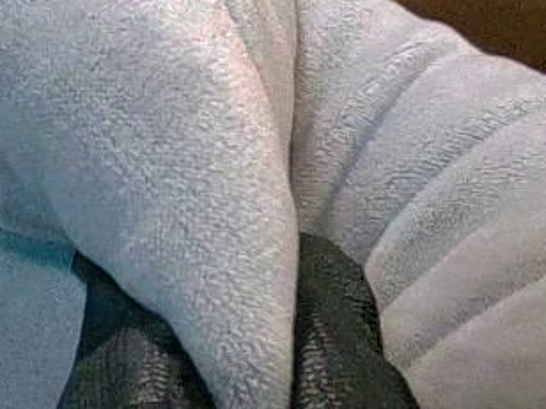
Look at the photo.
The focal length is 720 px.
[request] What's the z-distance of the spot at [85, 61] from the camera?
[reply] 73 mm
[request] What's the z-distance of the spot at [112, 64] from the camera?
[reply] 73 mm
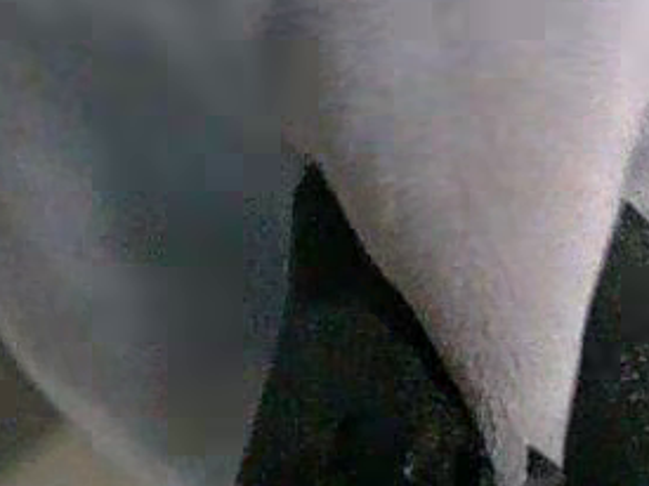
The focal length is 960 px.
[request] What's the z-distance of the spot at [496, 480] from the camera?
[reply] 61 mm
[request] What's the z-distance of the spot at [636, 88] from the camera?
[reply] 61 mm
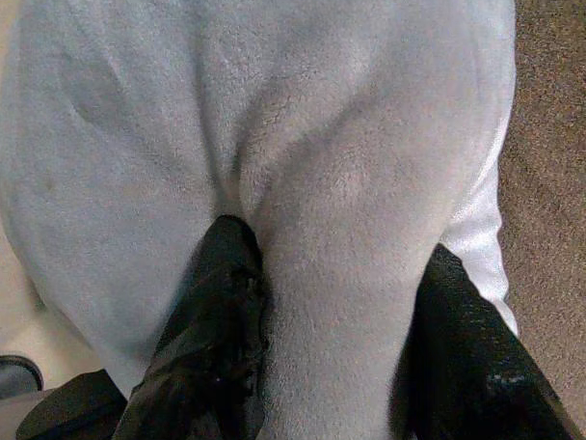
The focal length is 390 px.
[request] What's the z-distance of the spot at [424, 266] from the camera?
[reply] 67 mm
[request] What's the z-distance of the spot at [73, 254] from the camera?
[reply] 102 mm
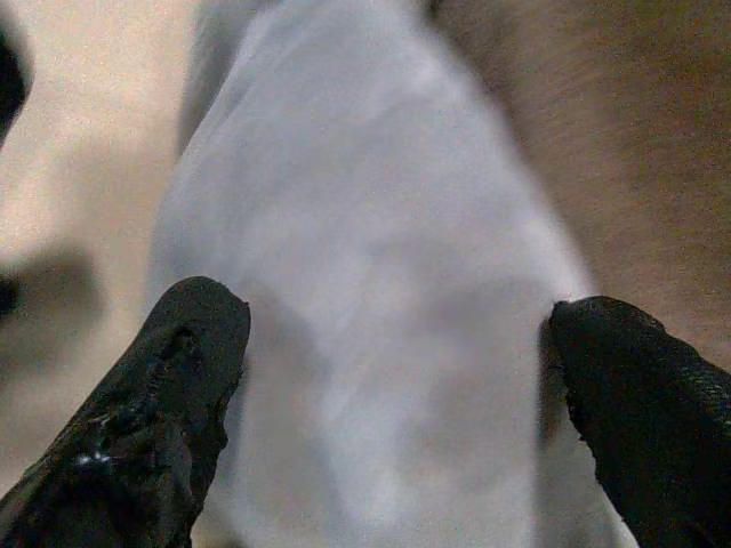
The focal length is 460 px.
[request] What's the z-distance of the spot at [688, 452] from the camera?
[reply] 63 mm
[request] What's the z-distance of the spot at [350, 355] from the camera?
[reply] 106 mm
